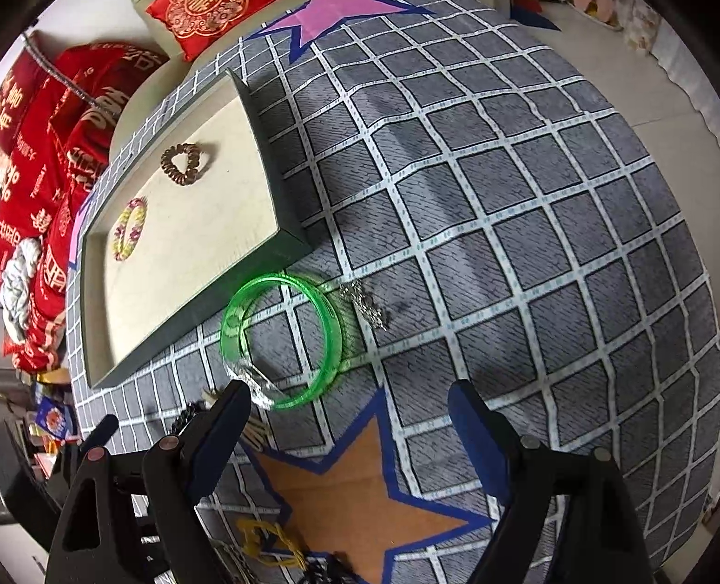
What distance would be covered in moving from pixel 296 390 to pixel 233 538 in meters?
0.159

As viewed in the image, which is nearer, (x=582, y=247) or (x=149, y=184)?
(x=582, y=247)

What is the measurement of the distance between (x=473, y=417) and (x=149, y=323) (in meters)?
0.252

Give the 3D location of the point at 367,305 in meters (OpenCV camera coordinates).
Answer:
(0.004, 0.007, 0.147)

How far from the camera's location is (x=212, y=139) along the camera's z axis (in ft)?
0.696

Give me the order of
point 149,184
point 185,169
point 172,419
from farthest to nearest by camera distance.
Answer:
point 149,184 → point 185,169 → point 172,419

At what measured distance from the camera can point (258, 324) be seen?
0.166 m

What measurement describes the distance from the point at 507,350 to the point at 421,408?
0.167ft

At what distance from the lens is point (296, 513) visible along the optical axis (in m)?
0.140

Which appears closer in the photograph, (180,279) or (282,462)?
(282,462)

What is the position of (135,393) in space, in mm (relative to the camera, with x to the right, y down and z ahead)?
(-219, 97, 203)

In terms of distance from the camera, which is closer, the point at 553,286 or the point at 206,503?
the point at 553,286

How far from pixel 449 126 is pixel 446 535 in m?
0.240

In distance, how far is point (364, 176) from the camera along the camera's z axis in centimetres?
15.9

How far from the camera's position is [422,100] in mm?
155

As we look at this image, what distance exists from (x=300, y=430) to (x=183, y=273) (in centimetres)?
14.7

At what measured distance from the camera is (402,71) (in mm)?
165

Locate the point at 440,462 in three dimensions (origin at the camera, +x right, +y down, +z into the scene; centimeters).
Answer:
(4.2, 8.5, 12.2)

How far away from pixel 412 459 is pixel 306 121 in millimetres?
228

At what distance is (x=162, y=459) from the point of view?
55 mm

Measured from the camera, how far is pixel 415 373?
0.135 metres

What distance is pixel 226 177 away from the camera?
0.194 metres

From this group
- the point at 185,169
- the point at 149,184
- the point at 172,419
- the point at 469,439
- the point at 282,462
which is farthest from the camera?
the point at 149,184
